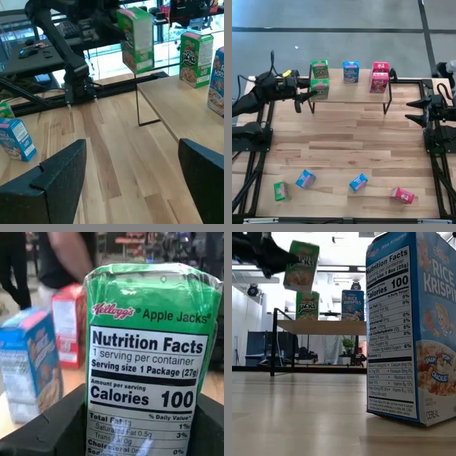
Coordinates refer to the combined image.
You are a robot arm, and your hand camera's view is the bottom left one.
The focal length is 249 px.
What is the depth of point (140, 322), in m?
0.07
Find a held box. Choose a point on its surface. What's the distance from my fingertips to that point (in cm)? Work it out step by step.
Where the fingertips would meet: at (136, 395), depth ≈ 11.0 cm
Held box: at (149, 365), depth ≈ 7.7 cm
Forward = object depth - fingertip depth = 7.7 - 11.0 = -3.3 cm
Right of the fingertips ≈ 0.1 cm
Down from the fingertips ≈ -1.5 cm
Distance = √(forward² + right² + down²) = √((-3.3)² + 0.1² + (-1.5)²) = 3.6 cm
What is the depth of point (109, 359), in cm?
7.9
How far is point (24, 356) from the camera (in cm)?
25.6
